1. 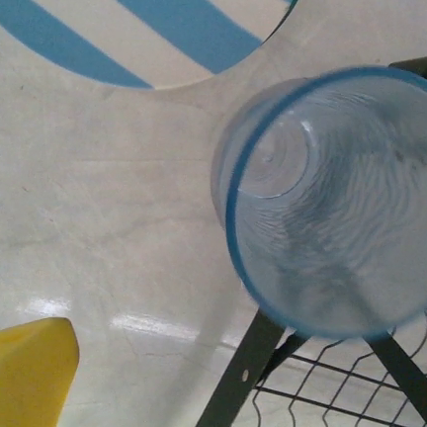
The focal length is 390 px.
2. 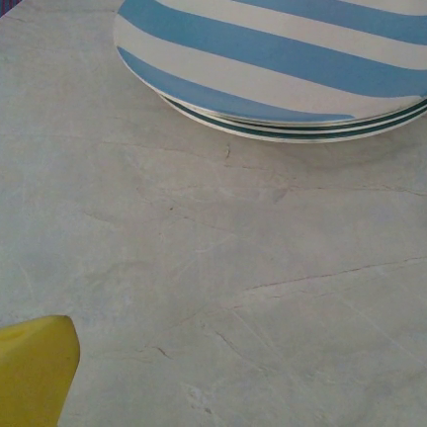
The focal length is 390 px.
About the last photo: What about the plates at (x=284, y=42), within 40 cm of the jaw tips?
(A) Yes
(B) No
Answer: A
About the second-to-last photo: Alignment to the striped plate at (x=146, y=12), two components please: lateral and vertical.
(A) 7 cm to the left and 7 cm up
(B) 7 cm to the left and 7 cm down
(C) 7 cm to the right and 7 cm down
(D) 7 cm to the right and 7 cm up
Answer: A
